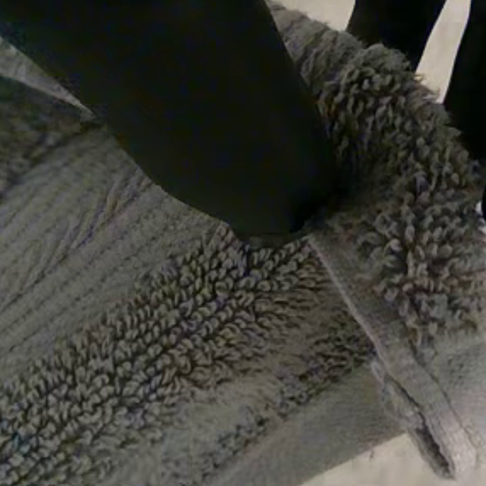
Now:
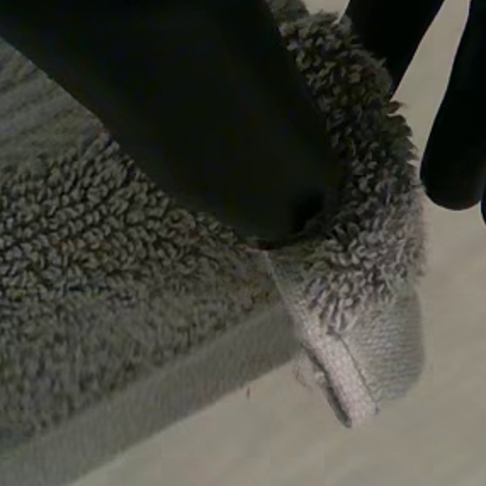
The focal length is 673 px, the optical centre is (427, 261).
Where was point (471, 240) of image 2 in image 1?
out of view
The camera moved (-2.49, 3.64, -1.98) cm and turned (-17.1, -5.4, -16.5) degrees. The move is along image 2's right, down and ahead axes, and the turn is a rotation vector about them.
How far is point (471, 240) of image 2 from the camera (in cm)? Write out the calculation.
Same point in image 1: out of view, so can't triangulate
Depth ≈ 57.6 cm
